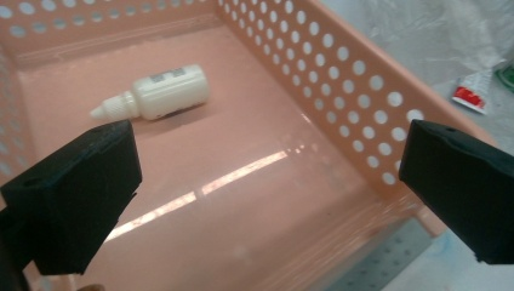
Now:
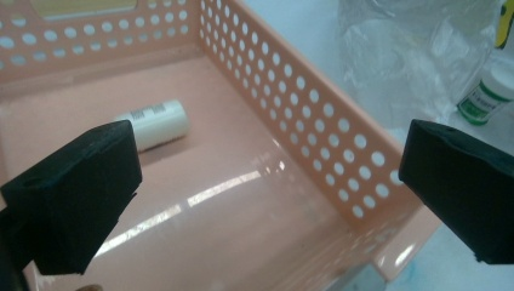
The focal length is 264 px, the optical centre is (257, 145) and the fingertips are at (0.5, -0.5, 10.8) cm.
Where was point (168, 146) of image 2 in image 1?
[188, 112]
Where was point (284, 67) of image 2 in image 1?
[309, 25]
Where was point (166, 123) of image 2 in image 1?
[186, 89]
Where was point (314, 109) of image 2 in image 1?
[343, 69]
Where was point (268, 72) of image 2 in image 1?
[292, 33]
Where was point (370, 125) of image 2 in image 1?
[407, 79]
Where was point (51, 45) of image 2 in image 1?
[53, 15]
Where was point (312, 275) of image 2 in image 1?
[339, 242]
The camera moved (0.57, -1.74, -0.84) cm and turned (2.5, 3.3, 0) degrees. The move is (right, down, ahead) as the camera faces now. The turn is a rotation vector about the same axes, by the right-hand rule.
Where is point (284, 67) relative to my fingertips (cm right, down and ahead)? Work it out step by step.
Same point in image 1: (309, 25)
Lens distortion: small
Without the rotation = (309, 25) rotated by (-2.5, -3.3, 0) degrees = (293, 40)
Shift in y = 40 - 67 = -27 px
Pixels from centre = 40 - 145 = -105 px
Depth = (focal length × move down - pixels from centre × move ahead) / shift = (264 × (-1.74) - (-105) × (-0.84)) / (-27) = (-459.36 - 88.2) / (-27) = -547.56 / (-27) = 20.3 cm
Right of the camera = (x - centre x) × depth / focal length = (284 - 257) × 20.3 / 264 = 2.1 cm
Down from the camera = (y - centre y) × depth / focal length = (67 - 145) × 20.3 / 264 = -6.0 cm
Offset = (right, down, depth) - fingertips = (2.1, -6.0, 20.3) - (0.5, -0.5, 10.8) = (1.6, -5.5, 9.5) cm
Is that point where the fingertips would close? no
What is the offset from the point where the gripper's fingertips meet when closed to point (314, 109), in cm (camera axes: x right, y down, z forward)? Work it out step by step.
Same point in image 1: (343, 69)
Lens distortion: small
Without the rotation = (343, 69) rotated by (-2.5, -3.3, 0) degrees = (326, 82)
Shift in y = 82 - 109 = -27 px
Pixels from centre = 82 - 145 = -63 px
Depth = (focal length × move down - pixels from centre × move ahead) / shift = (264 × (-1.74) - (-63) × (-0.84)) / (-27) = (-459.36 - 52.92) / (-27) = -512.28 / (-27) = 19.0 cm
Right of the camera = (x - centre x) × depth / focal length = (314 - 257) × 19.0 / 264 = 4.1 cm
Down from the camera = (y - centre y) × depth / focal length = (109 - 145) × 19.0 / 264 = -2.6 cm
Offset = (right, down, depth) - fingertips = (4.1, -2.6, 19.0) - (0.5, -0.5, 10.8) = (3.6, -2.1, 8.2) cm
Is that point where the fingertips would close? no
